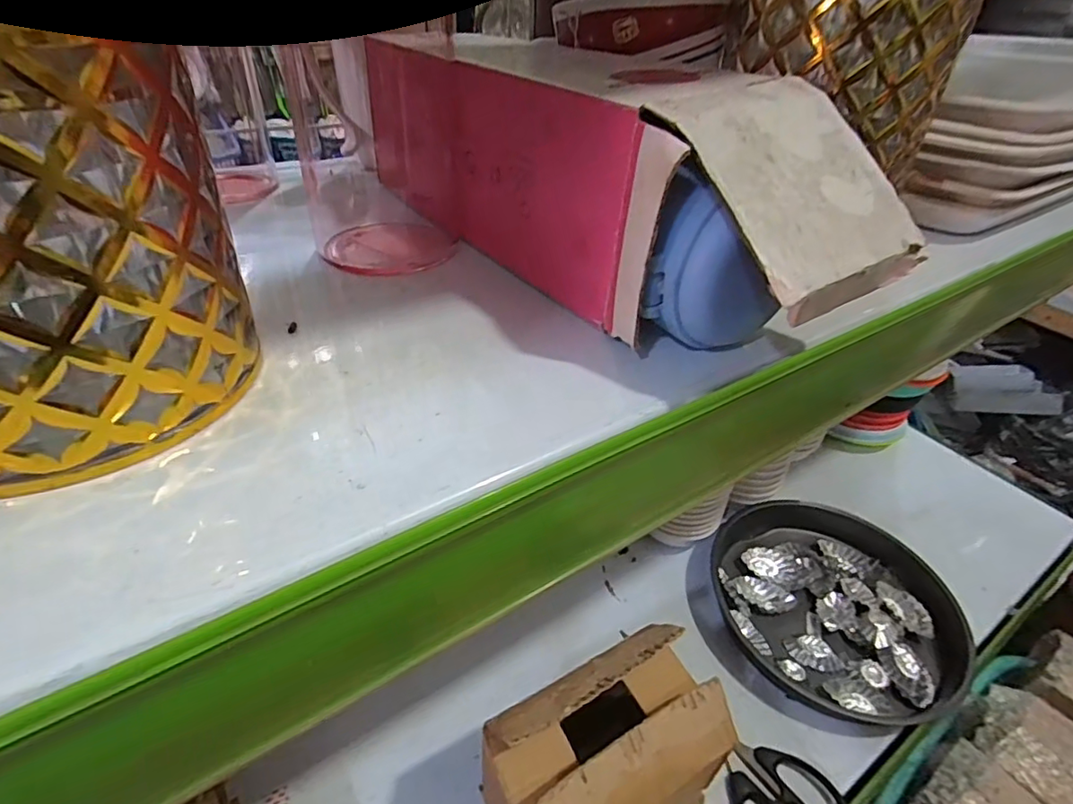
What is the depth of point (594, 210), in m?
0.178
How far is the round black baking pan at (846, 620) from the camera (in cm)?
51.9
